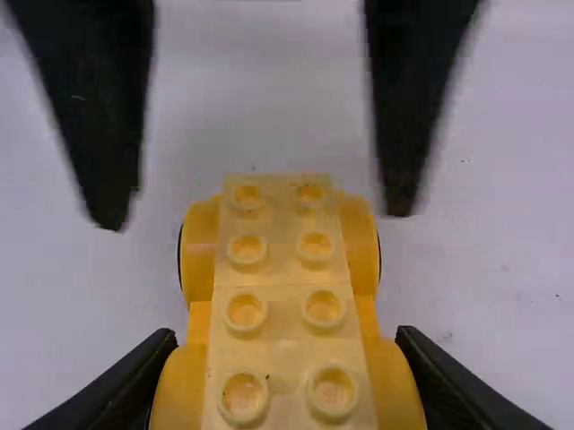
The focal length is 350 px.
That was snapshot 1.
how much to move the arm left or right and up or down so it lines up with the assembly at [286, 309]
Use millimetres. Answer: Shift 1 mm to the left and 25 mm up.
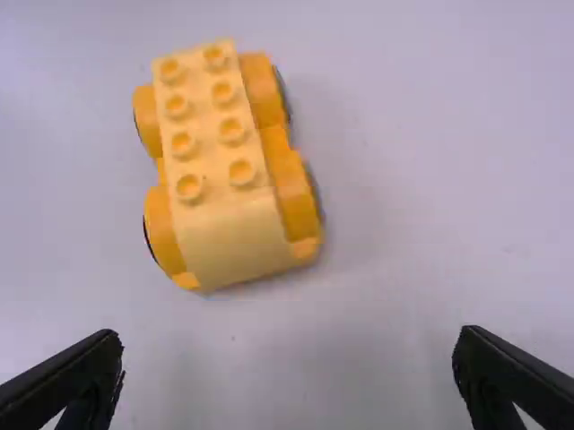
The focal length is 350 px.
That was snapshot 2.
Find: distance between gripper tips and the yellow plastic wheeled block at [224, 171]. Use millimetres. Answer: That's about 53 mm.
